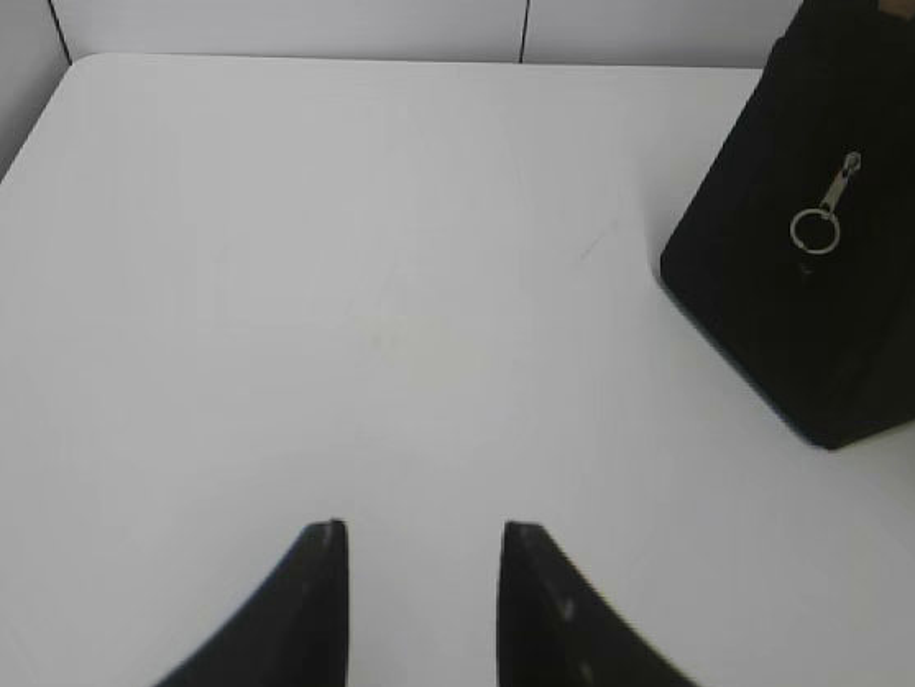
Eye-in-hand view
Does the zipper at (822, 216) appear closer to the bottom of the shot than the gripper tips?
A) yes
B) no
B

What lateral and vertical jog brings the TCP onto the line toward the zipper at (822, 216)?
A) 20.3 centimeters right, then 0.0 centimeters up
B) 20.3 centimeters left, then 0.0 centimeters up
A

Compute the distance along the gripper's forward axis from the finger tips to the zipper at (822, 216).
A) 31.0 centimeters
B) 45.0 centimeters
A

